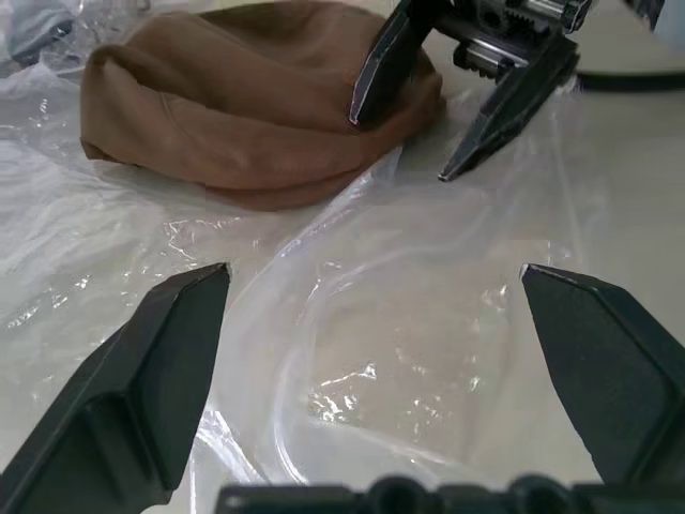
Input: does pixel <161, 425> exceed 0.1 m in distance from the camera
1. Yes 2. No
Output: 2
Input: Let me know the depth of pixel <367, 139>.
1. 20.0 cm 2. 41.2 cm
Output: 1
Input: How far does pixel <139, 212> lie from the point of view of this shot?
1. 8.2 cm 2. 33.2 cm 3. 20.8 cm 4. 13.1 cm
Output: 3
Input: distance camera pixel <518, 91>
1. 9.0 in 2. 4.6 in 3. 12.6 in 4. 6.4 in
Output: 4
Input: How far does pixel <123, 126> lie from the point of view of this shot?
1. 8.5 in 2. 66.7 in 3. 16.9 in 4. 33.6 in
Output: 1
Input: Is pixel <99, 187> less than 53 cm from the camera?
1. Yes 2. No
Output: 1
